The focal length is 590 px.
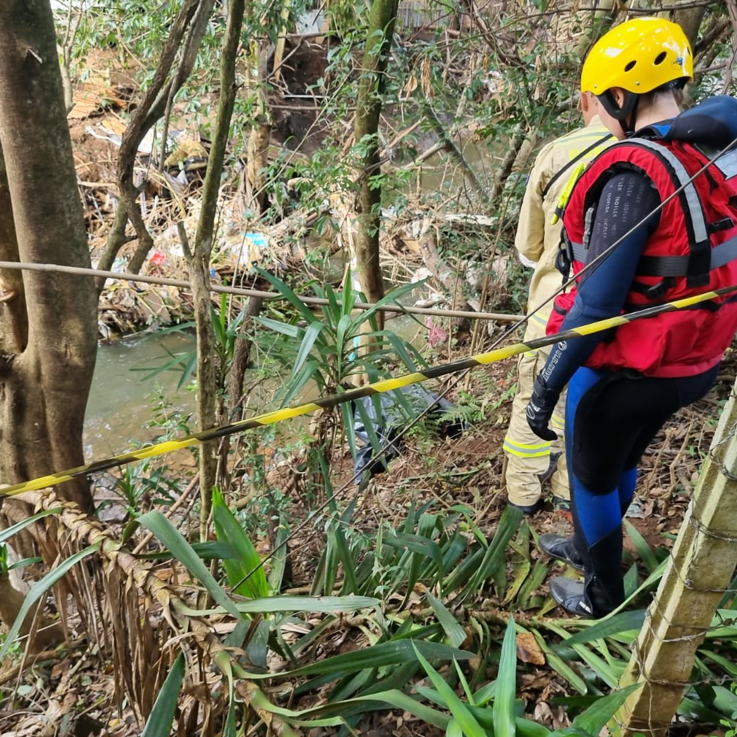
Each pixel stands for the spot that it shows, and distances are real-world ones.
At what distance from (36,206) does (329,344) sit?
38.7 inches

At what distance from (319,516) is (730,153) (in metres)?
1.61

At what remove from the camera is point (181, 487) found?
305 centimetres

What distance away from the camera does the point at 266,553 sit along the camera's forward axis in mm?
2164

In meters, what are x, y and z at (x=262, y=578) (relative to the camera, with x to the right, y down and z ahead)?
(-0.27, 0.54, 1.51)

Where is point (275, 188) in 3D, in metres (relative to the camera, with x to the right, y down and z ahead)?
(-0.62, -1.19, 3.87)

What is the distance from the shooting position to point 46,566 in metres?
1.52

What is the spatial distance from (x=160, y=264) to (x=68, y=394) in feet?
15.5

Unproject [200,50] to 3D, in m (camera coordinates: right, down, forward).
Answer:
(-1.01, -1.91, 3.50)

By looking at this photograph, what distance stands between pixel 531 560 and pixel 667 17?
8.58 ft

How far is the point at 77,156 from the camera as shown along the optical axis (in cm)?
759

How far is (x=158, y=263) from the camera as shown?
21.2 ft

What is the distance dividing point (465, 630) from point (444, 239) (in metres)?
3.17

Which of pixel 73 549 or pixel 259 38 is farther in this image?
pixel 259 38

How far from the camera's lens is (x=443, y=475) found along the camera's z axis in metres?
3.16

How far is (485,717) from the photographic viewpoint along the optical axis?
1253mm

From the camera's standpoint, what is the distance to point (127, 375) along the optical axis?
562cm

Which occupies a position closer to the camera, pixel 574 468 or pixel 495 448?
pixel 574 468

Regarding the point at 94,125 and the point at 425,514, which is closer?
the point at 425,514

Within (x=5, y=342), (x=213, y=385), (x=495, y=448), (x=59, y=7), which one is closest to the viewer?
(x=213, y=385)

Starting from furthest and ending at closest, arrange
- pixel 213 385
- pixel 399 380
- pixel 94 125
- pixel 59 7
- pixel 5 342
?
pixel 94 125 > pixel 59 7 > pixel 5 342 > pixel 213 385 > pixel 399 380

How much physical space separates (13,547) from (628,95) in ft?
8.92

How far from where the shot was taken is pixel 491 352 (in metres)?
1.32
